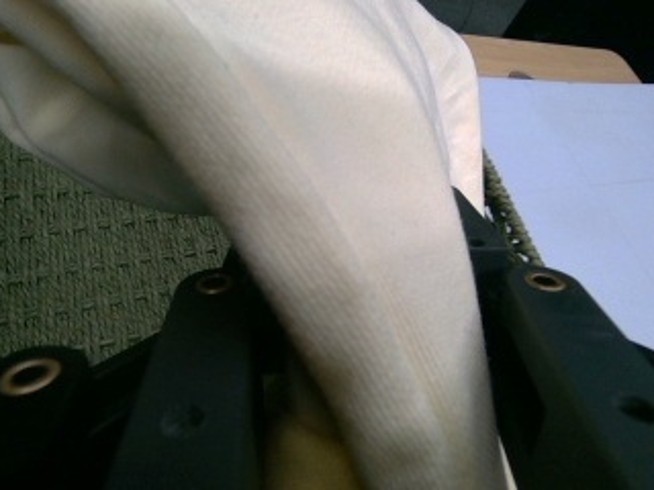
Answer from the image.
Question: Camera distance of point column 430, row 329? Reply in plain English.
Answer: 7 centimetres or so.

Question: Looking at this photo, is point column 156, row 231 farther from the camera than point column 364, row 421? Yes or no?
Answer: Yes

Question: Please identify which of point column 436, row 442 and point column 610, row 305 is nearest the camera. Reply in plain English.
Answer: Point column 436, row 442, it seems.

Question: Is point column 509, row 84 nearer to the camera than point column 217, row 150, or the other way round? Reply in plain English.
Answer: It looks like point column 217, row 150 is nearer.

